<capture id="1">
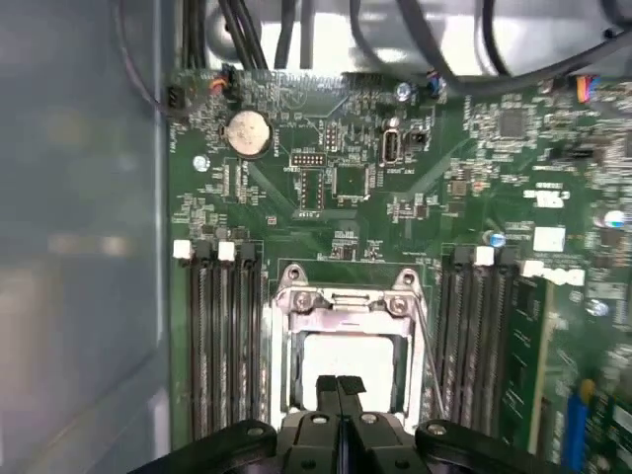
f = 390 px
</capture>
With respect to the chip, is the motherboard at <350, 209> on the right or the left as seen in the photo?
left
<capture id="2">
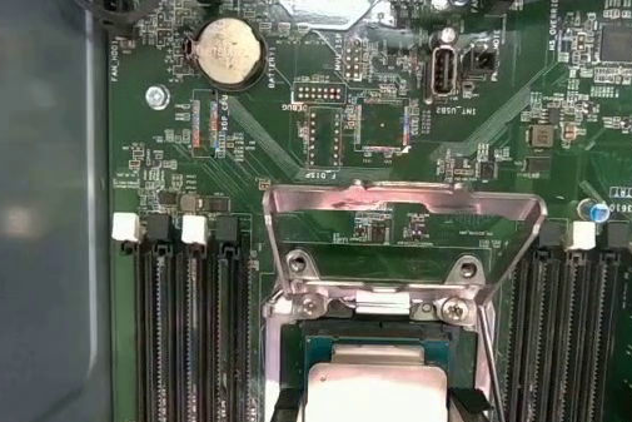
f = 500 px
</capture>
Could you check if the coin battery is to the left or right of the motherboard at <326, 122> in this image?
left
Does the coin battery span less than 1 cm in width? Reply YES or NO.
NO
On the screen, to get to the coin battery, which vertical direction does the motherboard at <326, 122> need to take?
up
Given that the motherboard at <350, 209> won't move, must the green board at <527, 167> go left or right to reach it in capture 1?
left
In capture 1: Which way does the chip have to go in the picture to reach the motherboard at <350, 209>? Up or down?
down
